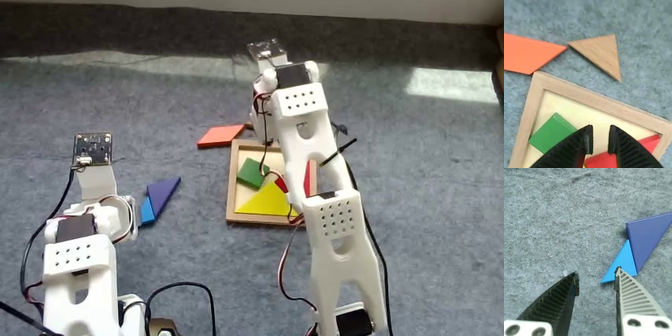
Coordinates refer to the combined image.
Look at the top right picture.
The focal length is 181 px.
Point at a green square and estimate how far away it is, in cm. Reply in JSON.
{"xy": [552, 133], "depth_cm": 14.7}
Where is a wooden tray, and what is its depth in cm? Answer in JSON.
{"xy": [604, 103], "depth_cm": 14.3}
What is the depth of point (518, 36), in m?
0.13
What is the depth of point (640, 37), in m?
0.13
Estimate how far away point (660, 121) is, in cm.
14.7
